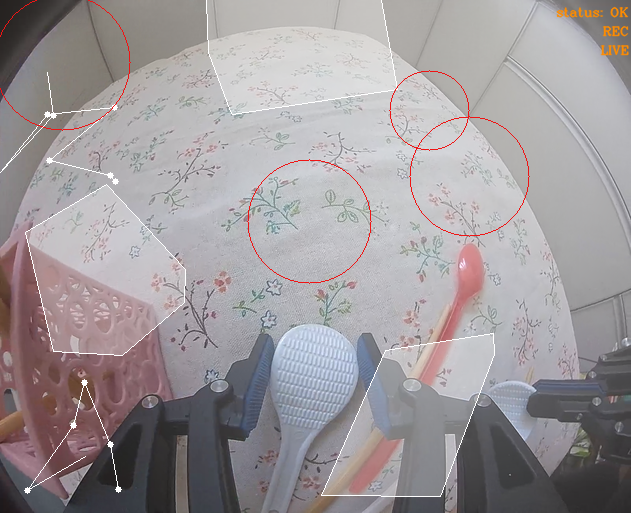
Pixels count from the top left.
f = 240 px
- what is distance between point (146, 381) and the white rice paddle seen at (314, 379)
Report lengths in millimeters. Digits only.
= 86
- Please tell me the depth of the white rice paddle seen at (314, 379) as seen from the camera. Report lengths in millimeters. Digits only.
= 112
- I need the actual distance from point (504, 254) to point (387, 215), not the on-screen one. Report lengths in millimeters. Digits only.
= 116
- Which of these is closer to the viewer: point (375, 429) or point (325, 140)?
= point (375, 429)
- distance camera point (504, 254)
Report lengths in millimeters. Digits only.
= 164
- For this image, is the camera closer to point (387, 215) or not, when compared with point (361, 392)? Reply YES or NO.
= NO
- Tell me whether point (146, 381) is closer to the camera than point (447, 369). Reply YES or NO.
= YES
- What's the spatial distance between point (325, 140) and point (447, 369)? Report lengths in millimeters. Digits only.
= 195
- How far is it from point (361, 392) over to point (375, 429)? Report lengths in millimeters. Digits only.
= 25
